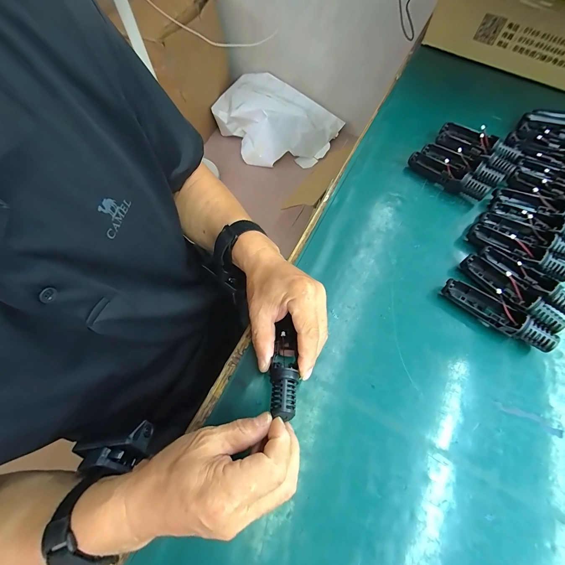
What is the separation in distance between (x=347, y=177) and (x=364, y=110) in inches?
50.41

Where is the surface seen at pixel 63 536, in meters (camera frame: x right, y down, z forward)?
(-0.160, 0.185, 0.201)

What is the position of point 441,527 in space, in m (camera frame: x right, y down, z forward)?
(0.147, 0.226, 0.255)

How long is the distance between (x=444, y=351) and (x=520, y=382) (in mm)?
84

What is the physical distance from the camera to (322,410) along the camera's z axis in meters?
0.30

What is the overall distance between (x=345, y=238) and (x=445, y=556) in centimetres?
34.5

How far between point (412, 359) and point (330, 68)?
1749 millimetres

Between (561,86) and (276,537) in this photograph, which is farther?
(561,86)

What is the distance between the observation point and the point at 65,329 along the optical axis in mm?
209

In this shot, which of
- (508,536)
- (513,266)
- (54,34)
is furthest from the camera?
(513,266)

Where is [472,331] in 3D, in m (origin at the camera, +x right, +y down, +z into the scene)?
(0.233, 0.060, 0.337)

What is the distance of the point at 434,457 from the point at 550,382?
164 millimetres

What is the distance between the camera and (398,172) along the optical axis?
17.80 inches

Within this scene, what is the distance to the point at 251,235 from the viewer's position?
32.8 centimetres

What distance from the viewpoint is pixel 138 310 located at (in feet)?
0.86

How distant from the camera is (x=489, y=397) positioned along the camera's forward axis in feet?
1.00

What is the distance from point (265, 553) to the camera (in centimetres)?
24.5

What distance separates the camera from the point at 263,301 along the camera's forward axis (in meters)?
0.28

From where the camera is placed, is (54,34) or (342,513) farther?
(342,513)

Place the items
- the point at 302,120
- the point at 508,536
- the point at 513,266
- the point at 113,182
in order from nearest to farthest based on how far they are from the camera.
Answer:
the point at 113,182 → the point at 508,536 → the point at 513,266 → the point at 302,120

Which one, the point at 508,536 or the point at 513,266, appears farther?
the point at 513,266

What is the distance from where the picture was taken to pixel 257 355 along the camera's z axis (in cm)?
27.9

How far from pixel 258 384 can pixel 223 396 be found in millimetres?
40
